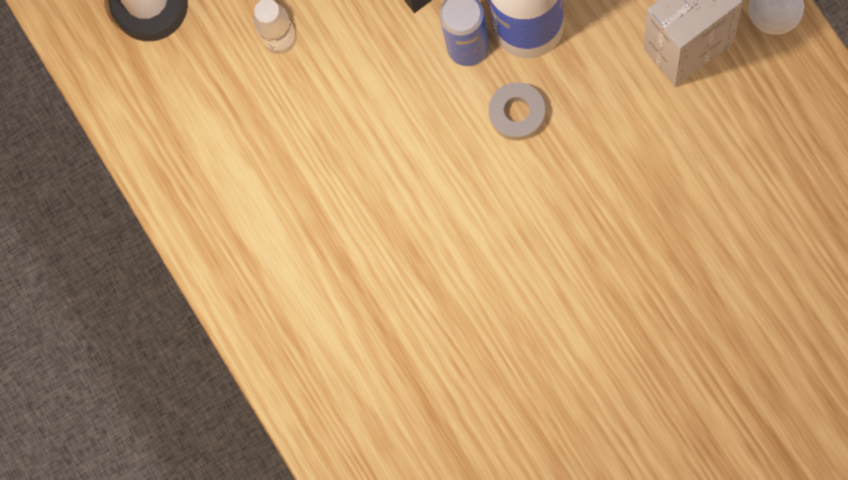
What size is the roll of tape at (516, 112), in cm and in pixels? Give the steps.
Actual size: about 7.3 cm
Edge pixels: (516, 82), (516, 140)
Apparent size = 140 - 82 = 58 px
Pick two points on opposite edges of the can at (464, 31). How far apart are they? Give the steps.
Actual size: about 5.1 cm
Edge pixels: (443, 35), (485, 28)
Apparent size = sqrt((485 - 443)^2 + (35 - 28)^2) = 43 px
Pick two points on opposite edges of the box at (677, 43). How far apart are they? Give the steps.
Actual size: about 11.2 cm
Edge pixels: (644, 43), (732, 43)
Apparent size = 732 - 644 = 88 px
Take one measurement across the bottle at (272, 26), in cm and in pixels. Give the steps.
Actual size: about 4.0 cm
Edge pixels: (259, 33), (289, 18)
Apparent size = sqrt((289 - 259)^2 + (33 - 18)^2) = 34 px
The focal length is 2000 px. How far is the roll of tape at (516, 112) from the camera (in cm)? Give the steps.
Depth = focal length * actual size / apparent size = 2000 * 7.3 / 58 = 251.7 cm
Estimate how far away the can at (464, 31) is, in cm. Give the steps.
Depth = focal length * actual size / apparent size = 2000 * 5.1 / 43 = 237.2 cm
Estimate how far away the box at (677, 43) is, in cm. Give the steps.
Depth = focal length * actual size / apparent size = 2000 * 11.2 / 88 = 254.5 cm
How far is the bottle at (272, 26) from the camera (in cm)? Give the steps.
Depth = focal length * actual size / apparent size = 2000 * 4.0 / 34 = 235.3 cm
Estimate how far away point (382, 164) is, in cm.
248.8
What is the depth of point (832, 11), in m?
3.181
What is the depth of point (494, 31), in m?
2.496
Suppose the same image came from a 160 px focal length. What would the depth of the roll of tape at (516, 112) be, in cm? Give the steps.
Depth = focal length * actual size / apparent size = 160 * 7.3 / 58 = 20.1 cm
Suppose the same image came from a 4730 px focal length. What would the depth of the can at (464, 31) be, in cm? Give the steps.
Depth = focal length * actual size / apparent size = 4730 * 5.1 / 43 = 561.0 cm
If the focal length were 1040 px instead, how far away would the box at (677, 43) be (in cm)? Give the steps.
Depth = focal length * actual size / apparent size = 1040 * 11.2 / 88 = 132.4 cm
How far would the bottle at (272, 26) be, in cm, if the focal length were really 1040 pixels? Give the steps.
Depth = focal length * actual size / apparent size = 1040 * 4.0 / 34 = 122.4 cm
